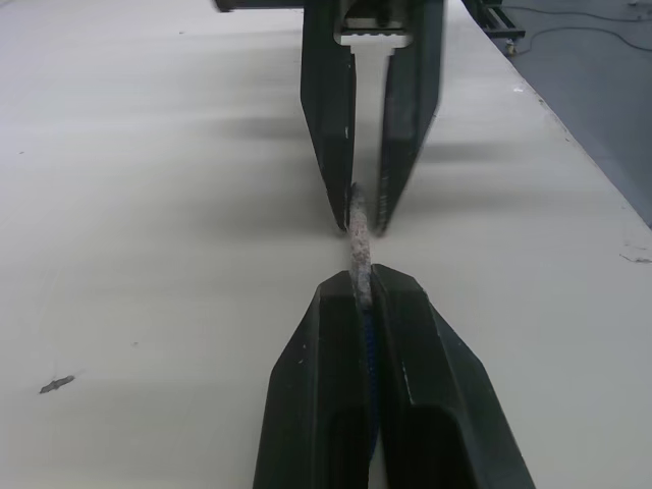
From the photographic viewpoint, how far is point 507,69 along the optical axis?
0.709 feet

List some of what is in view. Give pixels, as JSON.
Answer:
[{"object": "lace", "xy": [359, 267]}]

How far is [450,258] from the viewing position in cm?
11.7

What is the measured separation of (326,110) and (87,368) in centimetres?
9.3

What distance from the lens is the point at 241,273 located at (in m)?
0.12

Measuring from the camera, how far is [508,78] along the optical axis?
0.21 meters

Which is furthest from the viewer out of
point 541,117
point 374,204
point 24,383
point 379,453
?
point 541,117

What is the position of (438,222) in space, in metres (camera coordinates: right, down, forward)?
(0.035, -0.006, 0.127)

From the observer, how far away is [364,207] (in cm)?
13.1

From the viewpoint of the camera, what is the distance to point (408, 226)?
4.93 inches

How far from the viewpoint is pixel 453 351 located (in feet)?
0.22

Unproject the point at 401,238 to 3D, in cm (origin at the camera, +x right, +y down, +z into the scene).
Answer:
(2.3, -0.1, 12.2)

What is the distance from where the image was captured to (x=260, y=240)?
0.13 metres

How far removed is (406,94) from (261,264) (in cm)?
6.5

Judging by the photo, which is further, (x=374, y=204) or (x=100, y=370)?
(x=374, y=204)

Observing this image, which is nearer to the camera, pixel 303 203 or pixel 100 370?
pixel 100 370

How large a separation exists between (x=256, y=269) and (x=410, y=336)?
0.200 feet
